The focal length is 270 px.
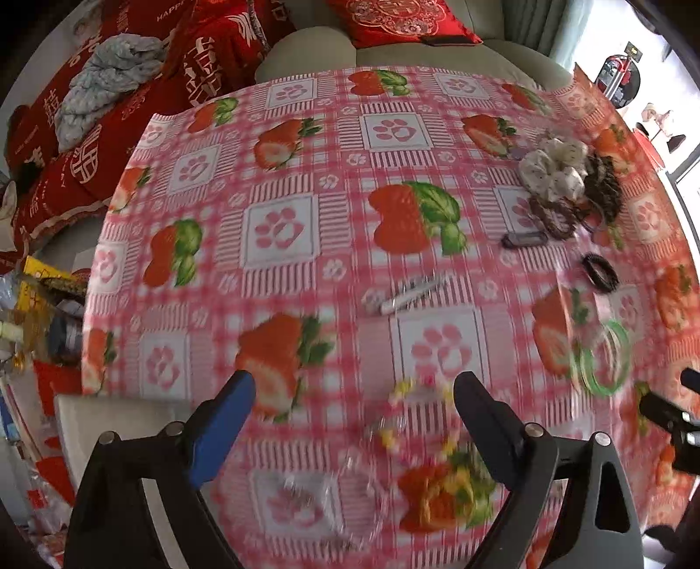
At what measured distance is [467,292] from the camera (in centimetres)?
21.2

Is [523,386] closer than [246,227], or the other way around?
[523,386]

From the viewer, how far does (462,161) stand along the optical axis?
250mm

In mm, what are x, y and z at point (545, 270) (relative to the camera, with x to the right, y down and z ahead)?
(185, -28, 212)

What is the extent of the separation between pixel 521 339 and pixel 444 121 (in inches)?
10.45

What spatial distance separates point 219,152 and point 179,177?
6.4cm

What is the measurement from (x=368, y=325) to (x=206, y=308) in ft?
0.486

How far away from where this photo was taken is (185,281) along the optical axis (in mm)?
232

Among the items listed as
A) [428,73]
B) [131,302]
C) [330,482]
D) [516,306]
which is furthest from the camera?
[428,73]

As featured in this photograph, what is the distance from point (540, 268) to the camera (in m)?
0.213

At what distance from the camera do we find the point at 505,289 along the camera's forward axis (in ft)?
0.690

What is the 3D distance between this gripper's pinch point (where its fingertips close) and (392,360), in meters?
0.078

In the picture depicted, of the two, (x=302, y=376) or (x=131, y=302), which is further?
(x=131, y=302)

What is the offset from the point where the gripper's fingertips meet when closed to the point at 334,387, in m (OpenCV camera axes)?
(-0.014, 0.033, 0.068)

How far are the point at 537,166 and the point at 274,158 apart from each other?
11.56 inches

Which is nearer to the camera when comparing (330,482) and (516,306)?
(330,482)

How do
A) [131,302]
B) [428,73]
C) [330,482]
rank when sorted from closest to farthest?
[330,482]
[131,302]
[428,73]

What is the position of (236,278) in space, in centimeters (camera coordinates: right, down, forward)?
(-10.5, -1.8, 22.8)

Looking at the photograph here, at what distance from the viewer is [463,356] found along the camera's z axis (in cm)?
19.8

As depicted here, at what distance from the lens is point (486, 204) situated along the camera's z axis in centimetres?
23.4

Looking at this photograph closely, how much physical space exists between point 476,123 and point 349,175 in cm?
19.3

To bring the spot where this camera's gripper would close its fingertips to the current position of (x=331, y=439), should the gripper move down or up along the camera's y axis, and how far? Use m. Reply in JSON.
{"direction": "down", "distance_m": 0.073}

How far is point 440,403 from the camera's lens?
7.47 inches

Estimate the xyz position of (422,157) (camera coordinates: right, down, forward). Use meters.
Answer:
(0.073, -0.150, 0.252)

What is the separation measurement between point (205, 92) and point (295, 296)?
2.731 feet

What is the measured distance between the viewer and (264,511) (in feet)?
0.561

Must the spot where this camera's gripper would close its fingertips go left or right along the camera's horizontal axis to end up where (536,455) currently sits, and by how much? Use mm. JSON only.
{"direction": "right", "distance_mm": 52}
